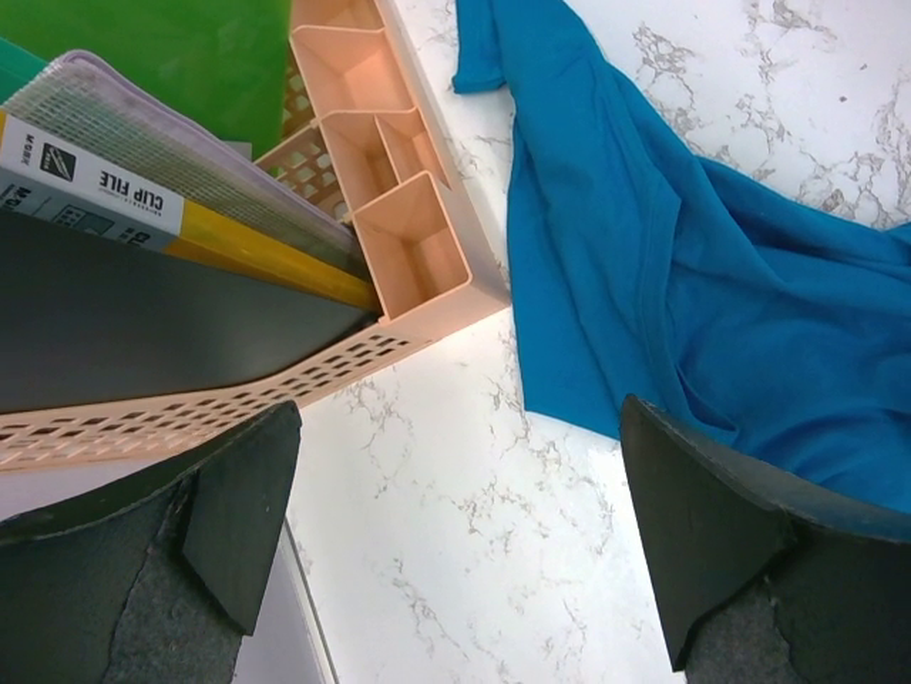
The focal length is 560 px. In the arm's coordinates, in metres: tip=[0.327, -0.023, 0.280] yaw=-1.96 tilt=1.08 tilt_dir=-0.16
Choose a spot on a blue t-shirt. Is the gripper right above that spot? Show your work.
Blue t-shirt: pixel (675, 285)
Spot straight below the gripper: (610, 423)
Gap right in the picture ≈ 0.050 m
Gap up in the picture ≈ 0.090 m
Picture right, in the arm's axes = (cos(yaw), sin(yaw)) = (cos(-1.96), sin(-1.96)) = (-0.379, -0.925)
Picture up, in the arm's axes = (-sin(yaw), cos(yaw)) = (0.925, -0.379)
Move = gap right * picture right + gap up * picture up = 0.050 * (-0.379, -0.925) + 0.090 * (0.925, -0.379) = (0.064, -0.080) m
Goal = tip + move = (0.327, -0.023) + (0.064, -0.080) = (0.391, -0.103) m
Distance to move = sqrt(0.064^2 + (-0.080)^2) = 0.102 m
Lined up (within 0.02 m)? 0.102 >= 0.02, so no
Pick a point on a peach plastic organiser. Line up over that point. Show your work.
Peach plastic organiser: pixel (362, 153)
Spot straight below the gripper: (610, 423)
Gap right in the picture ≈ -0.167 m
Gap up in the picture ≈ 0.208 m
Picture right, in the arm's axes = (cos(yaw), sin(yaw)) = (cos(-1.96), sin(-1.96)) = (-0.379, -0.925)
Picture up, in the arm's axes = (-sin(yaw), cos(yaw)) = (0.925, -0.379)
Move = gap right * picture right + gap up * picture up = -0.167 * (-0.379, -0.925) + 0.208 * (0.925, -0.379) = (0.256, 0.076) m
Goal = tip + move = (0.327, -0.023) + (0.256, 0.076) = (0.583, 0.053) m
Distance to move = sqrt(0.256^2 + 0.076^2) = 0.267 m
Lined up to begin with (within 0.02 m)? 0.267 >= 0.02, so no
